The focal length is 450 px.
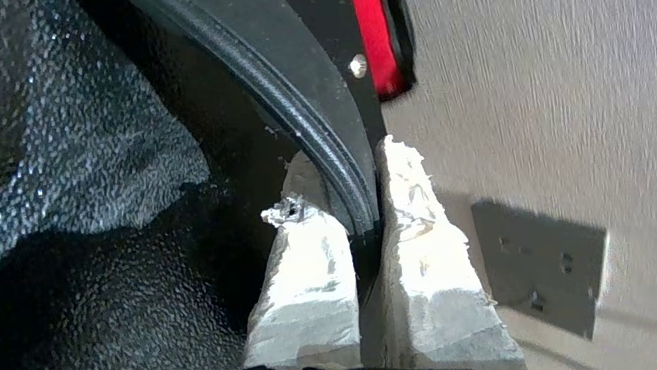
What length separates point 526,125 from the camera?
26.4cm

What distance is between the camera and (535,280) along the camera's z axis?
15.24 inches

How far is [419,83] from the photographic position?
27.6 cm

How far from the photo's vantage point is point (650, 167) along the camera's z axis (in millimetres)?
246

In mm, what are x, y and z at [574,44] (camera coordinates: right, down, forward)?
(115, -66, 212)

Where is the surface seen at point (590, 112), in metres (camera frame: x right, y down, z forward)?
(0.137, -0.038, 0.237)

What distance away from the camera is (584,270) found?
1.130ft

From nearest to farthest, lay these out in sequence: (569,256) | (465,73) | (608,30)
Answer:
(608,30), (465,73), (569,256)

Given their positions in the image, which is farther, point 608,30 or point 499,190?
point 499,190

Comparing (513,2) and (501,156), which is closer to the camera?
(513,2)

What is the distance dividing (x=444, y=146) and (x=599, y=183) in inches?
3.75

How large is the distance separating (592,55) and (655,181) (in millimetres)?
92

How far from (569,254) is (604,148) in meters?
0.117

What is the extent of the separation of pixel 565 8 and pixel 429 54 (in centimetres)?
7.4

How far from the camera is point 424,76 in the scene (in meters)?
0.269

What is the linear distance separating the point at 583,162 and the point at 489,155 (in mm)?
55

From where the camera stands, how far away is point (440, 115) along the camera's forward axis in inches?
11.41

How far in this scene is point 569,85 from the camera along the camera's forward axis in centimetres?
23.0

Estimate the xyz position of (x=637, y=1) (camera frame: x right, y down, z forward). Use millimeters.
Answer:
(126, -75, 186)

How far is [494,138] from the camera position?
284 mm

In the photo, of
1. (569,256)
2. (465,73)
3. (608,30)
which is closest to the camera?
(608,30)

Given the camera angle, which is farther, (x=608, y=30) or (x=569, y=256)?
(x=569, y=256)

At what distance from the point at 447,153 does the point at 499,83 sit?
0.076m
